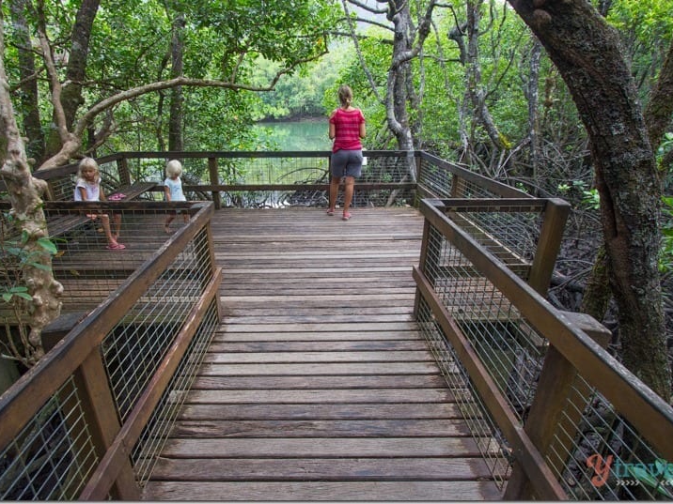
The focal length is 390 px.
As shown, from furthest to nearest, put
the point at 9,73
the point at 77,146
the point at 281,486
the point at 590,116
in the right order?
the point at 9,73, the point at 77,146, the point at 590,116, the point at 281,486

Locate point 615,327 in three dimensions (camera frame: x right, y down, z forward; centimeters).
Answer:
(326, 88, 465)

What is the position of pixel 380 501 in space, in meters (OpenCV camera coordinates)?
(0.19, 1.13, 1.75)

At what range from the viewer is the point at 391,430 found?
215cm

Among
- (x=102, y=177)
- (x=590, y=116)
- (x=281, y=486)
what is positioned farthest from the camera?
(x=102, y=177)

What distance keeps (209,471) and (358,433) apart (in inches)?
31.2

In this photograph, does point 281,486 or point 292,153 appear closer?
point 281,486

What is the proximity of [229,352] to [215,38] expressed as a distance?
6.22m

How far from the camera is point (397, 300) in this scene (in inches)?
140

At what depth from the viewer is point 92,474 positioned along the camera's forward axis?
1.36 m

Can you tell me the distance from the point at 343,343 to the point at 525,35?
29.3 ft

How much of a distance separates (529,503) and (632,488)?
240 centimetres

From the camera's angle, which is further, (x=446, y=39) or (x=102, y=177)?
(x=446, y=39)

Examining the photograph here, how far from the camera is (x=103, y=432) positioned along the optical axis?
4.50ft

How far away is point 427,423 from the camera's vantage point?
2202mm

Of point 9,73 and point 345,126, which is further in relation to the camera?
point 9,73

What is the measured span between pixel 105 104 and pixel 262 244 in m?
2.61

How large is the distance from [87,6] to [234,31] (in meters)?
1.99

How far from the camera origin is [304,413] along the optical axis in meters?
2.25

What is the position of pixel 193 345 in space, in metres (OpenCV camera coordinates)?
(-1.01, 0.66, 2.67)

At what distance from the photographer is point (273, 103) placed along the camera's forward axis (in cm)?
3131

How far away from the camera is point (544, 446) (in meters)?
1.47

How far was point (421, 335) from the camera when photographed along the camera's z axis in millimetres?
3039
